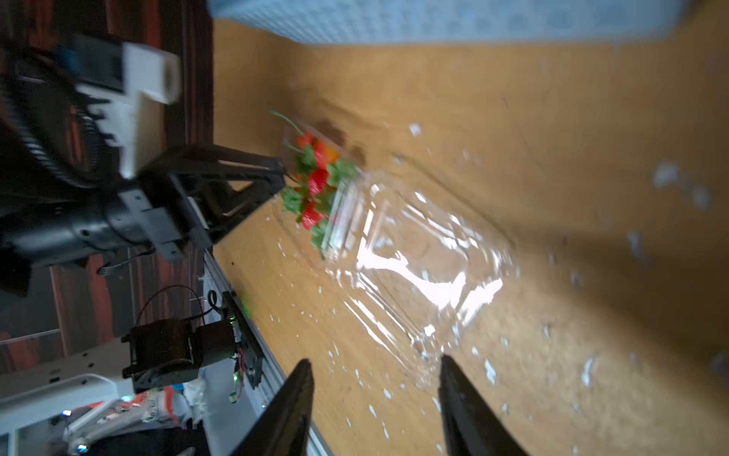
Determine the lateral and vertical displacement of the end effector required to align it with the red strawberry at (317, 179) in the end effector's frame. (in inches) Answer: left 1.7; up 1.0
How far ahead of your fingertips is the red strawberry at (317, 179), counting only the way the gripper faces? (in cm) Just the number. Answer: 14.9
